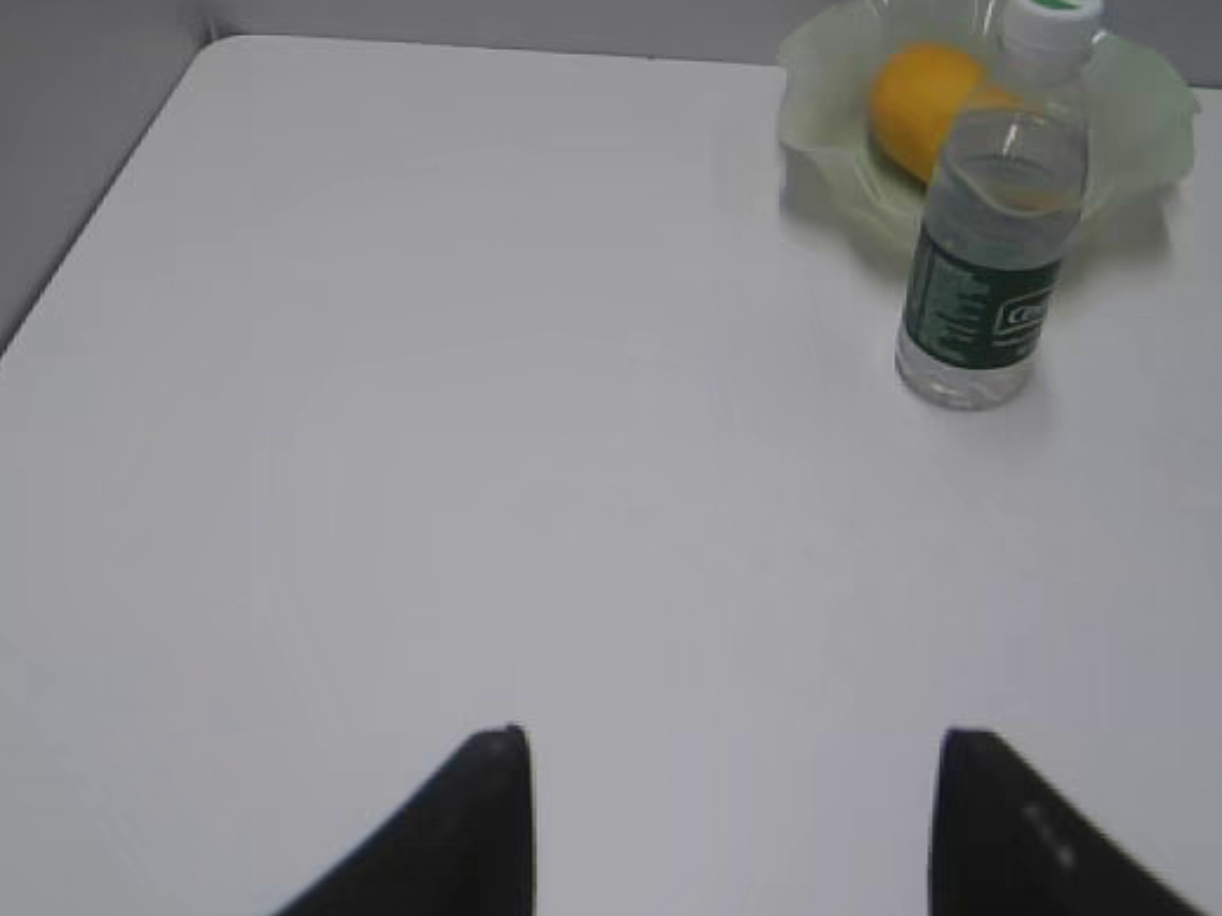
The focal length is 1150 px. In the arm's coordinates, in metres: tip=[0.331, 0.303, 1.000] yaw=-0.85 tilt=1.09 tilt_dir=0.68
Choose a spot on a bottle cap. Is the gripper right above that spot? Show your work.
Bottle cap: pixel (1051, 15)
Spot straight below the gripper: below the image
Gap right in the image ~ 0.115 m
Gap up in the image ~ 0.321 m
Image right, in the arm's axes = (cos(yaw), sin(yaw)) = (cos(-0.85), sin(-0.85)) = (0.660, -0.751)
Image up, in the arm's axes = (-sin(yaw), cos(yaw)) = (0.751, 0.660)
Move = gap right * image right + gap up * image up = 0.115 * (0.660, -0.751) + 0.321 * (0.751, 0.660) = (0.317, 0.125) m
New position = tip + move = (0.331, 0.303) + (0.317, 0.125) = (0.648, 0.428) m
Distance to move = sqrt(0.317**2 + 0.125**2) = 0.341 m
Lined up (within 0.02 m)? 0.341 >= 0.02, so no
